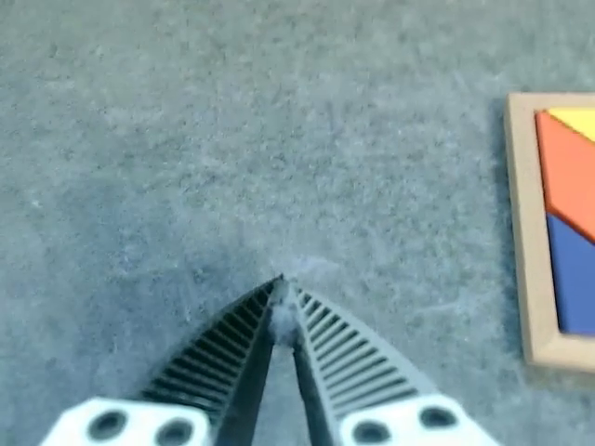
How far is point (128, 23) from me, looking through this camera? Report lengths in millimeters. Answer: Approx. 272 millimeters
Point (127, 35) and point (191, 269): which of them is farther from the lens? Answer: Point (127, 35)
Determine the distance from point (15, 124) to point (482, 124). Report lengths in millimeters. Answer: Approx. 255 millimeters
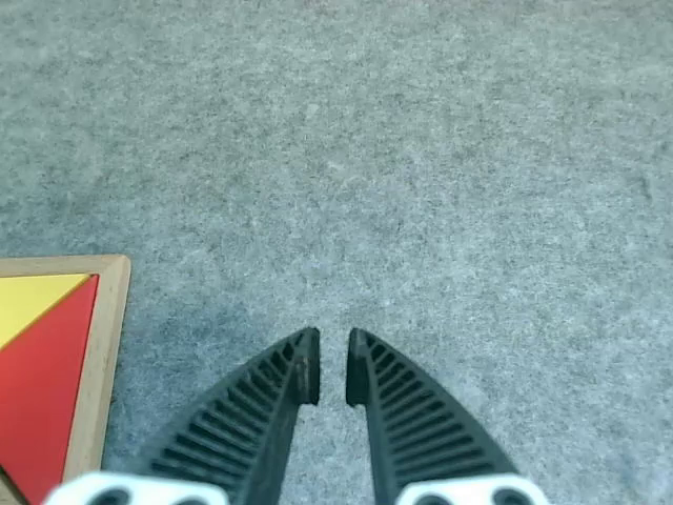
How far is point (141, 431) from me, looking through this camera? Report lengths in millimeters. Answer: Approx. 187 millimeters
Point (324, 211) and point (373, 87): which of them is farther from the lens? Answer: Point (373, 87)
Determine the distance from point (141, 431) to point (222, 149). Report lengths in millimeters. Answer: Approx. 137 millimeters
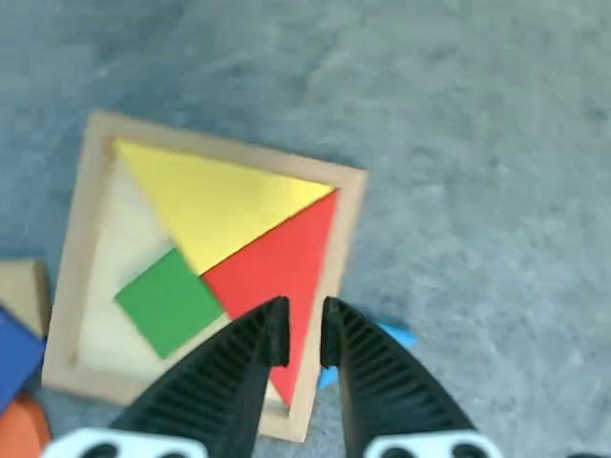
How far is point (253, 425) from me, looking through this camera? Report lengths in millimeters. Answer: Approx. 96 millimeters
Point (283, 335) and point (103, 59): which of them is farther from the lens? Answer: Point (103, 59)
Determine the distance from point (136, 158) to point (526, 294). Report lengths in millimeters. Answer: Approx. 178 millimeters
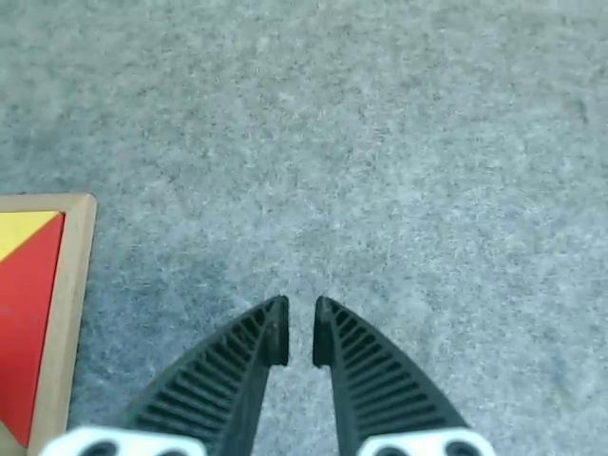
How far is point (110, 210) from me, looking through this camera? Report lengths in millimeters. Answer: Approx. 205 millimeters
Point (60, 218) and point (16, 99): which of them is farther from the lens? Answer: Point (16, 99)
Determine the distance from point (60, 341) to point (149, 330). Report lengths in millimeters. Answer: Approx. 34 millimeters
